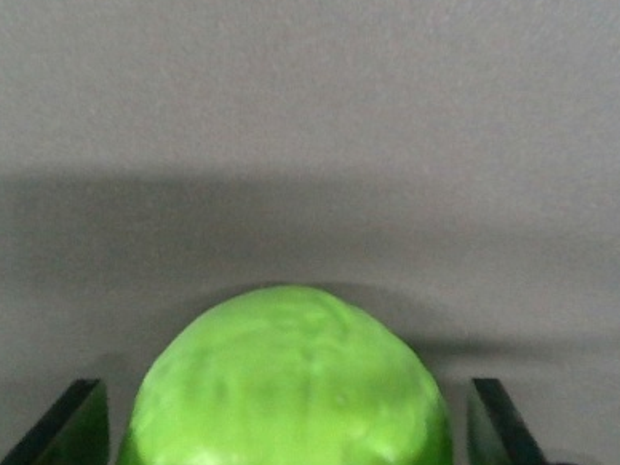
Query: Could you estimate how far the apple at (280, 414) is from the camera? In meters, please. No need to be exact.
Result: 0.12
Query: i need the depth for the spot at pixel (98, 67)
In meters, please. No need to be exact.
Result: 0.15
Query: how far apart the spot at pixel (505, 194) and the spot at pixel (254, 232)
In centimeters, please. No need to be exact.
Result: 6
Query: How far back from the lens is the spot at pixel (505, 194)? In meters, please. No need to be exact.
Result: 0.15
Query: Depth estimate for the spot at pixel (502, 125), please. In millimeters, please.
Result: 149
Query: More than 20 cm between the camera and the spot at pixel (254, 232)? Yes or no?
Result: no
